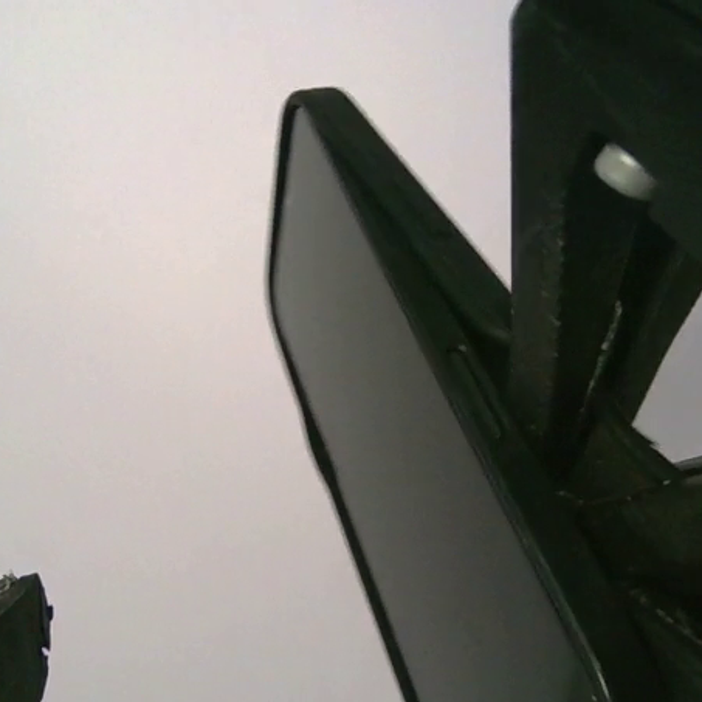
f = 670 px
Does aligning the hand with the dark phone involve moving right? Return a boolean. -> True
